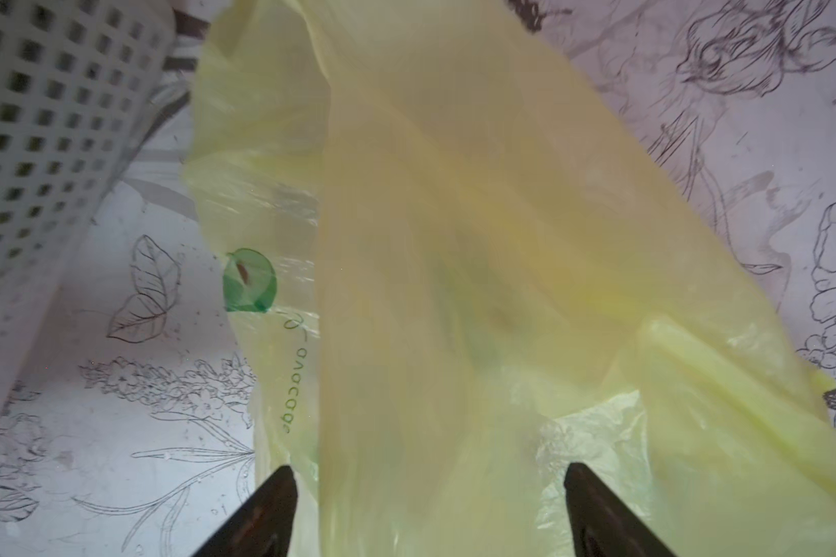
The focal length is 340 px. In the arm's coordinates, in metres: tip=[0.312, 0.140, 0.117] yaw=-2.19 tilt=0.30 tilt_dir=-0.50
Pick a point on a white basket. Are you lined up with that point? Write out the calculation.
White basket: pixel (56, 57)
Going straight down, the gripper lands at: (439, 349)
Offset right in the image ≈ -0.139 m
Offset up in the image ≈ 0.122 m
Image right, in the arm's axes = (cos(yaw), sin(yaw)) = (cos(-2.19), sin(-2.19)) = (-0.580, -0.814)
Image up, in the arm's axes = (-sin(yaw), cos(yaw)) = (0.814, -0.580)
Move = offset right × image right + offset up × image up = -0.139 × (-0.580, -0.814) + 0.122 × (0.814, -0.580) = (0.180, 0.042) m
Goal = tip + move = (0.312, 0.140) + (0.180, 0.042) = (0.492, 0.182) m
Length of the move = √(0.180² + 0.042²) = 0.185 m
Lined up (within 0.02 m)? 0.185 ≥ 0.02, so no
